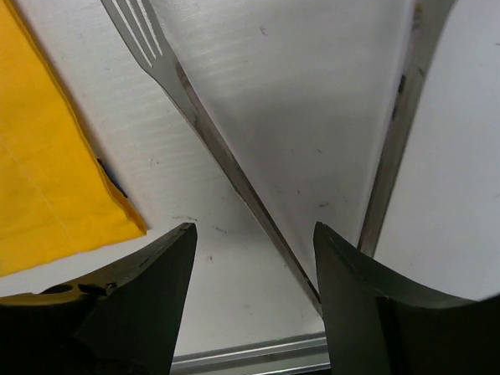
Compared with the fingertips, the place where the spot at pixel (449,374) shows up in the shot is lower.
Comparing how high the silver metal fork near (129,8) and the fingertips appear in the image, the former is higher.
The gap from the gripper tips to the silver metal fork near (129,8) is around 108 millimetres.
